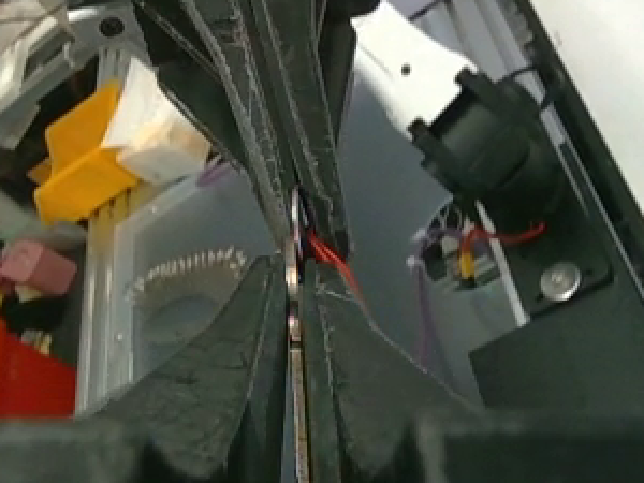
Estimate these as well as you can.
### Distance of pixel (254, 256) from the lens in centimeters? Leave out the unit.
86.5

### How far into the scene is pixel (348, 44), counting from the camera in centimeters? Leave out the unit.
20.7

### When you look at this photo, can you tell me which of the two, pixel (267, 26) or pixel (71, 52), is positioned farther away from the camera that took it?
pixel (71, 52)

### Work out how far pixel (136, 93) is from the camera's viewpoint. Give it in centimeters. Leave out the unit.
102.8

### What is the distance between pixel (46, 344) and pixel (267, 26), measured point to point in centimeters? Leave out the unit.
265.1

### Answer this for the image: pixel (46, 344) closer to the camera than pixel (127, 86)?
no

